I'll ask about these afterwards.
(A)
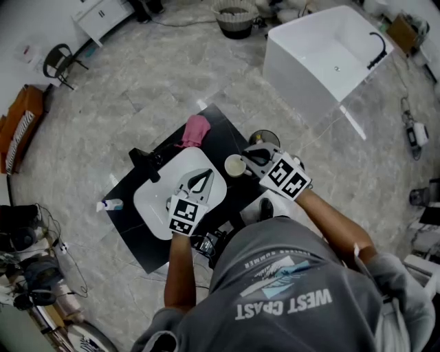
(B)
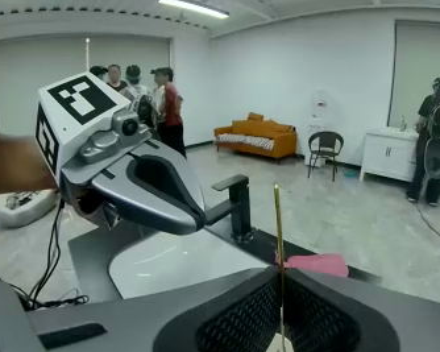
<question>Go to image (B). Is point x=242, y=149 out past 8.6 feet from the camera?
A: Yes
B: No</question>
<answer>A</answer>
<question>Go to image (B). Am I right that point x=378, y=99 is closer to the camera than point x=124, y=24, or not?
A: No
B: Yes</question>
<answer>B</answer>
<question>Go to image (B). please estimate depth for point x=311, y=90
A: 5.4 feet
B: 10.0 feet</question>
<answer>B</answer>
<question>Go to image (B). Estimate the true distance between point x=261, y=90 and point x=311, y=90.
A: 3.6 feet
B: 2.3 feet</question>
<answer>A</answer>
